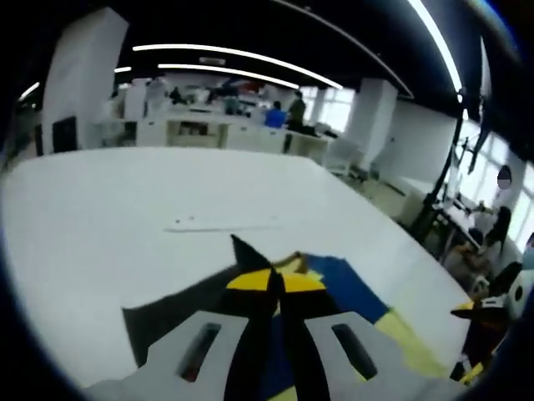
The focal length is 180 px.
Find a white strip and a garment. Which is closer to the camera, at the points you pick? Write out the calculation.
White strip: pixel (160, 66), depth ≈ 385.4 cm
Garment: pixel (275, 117), depth ≈ 240.7 cm
Compare the depths: 240.7 < 385.4
Closer: garment
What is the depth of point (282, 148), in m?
2.435
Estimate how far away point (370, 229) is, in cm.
49.0
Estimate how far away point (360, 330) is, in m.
0.044
